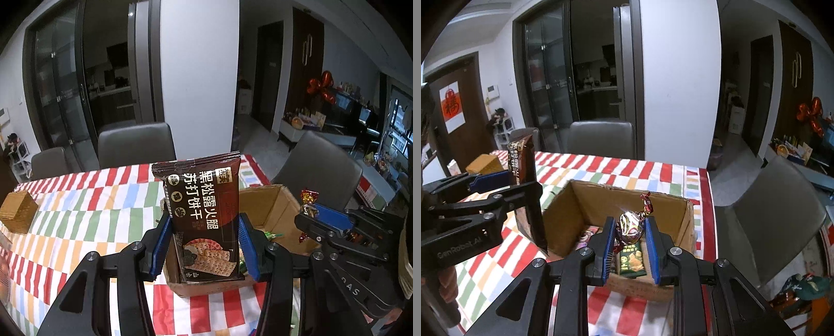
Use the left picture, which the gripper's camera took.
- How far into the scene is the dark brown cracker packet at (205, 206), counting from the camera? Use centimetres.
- 10.8cm from the camera.
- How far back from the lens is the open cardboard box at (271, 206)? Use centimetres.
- Around 32.3cm.
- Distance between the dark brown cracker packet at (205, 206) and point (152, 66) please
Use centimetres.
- 122.6cm or so.
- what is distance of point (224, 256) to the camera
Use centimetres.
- That's 11.5cm.
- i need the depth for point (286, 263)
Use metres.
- Its depth is about 0.063m.
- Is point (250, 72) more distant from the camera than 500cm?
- No
